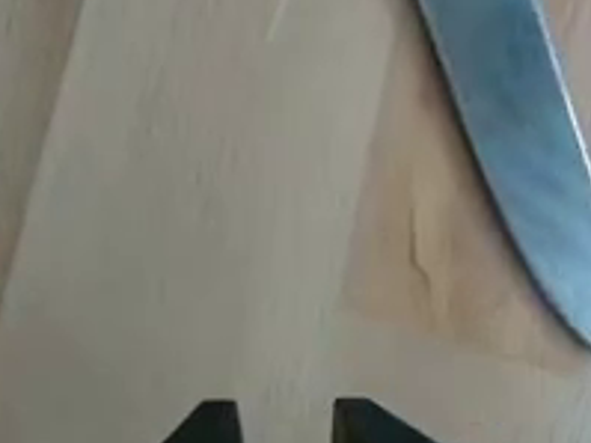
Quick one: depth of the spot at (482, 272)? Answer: 14.4 centimetres
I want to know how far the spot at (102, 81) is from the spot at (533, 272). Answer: 6.9 centimetres
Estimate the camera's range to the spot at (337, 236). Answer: 13.5 centimetres
